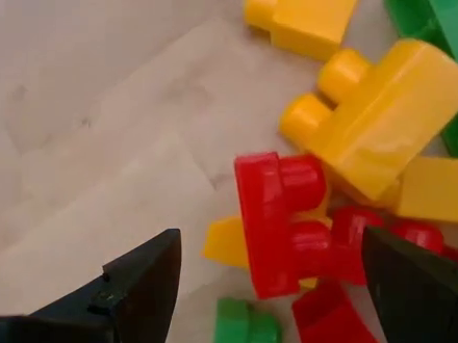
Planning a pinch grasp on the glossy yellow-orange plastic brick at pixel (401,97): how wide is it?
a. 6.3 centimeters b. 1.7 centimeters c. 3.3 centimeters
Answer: a
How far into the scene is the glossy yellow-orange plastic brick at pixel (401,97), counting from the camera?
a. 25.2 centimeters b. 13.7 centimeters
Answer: b
